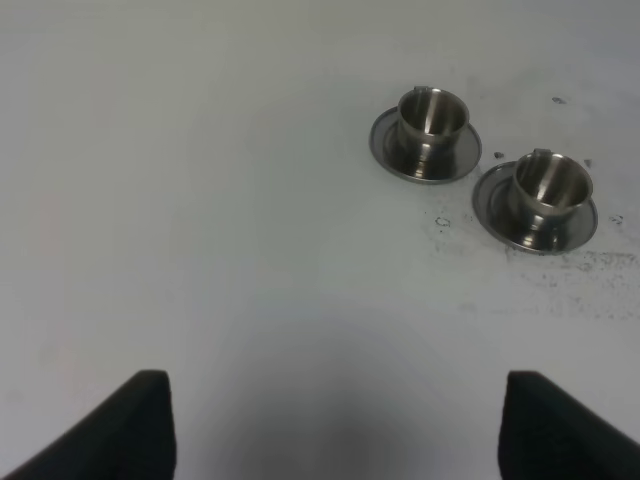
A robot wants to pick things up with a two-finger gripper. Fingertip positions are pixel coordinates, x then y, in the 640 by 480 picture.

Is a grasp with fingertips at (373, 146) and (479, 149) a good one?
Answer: Yes

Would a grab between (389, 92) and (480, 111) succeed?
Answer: No

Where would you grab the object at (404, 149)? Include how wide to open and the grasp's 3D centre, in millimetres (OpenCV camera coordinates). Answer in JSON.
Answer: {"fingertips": [[375, 132], [472, 154]], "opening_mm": 83, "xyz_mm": [82, -84, 509]}

